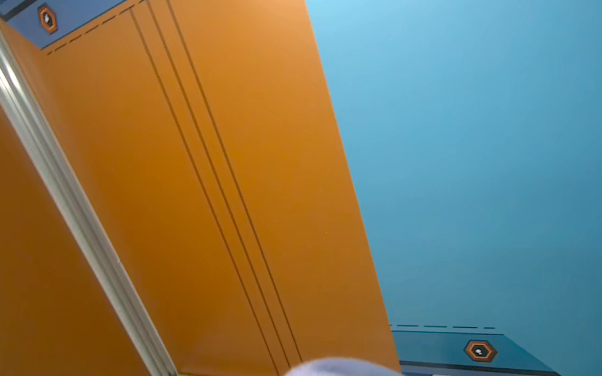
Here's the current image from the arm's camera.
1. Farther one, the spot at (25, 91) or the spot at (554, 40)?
spot at (25, 91)
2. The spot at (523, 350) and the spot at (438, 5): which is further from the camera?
spot at (523, 350)
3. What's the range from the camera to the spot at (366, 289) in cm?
62.4
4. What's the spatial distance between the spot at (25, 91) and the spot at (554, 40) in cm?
86.4
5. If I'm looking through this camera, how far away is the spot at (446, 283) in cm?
56.8
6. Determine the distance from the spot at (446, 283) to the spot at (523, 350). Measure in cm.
15.0
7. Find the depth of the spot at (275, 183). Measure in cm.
60.3
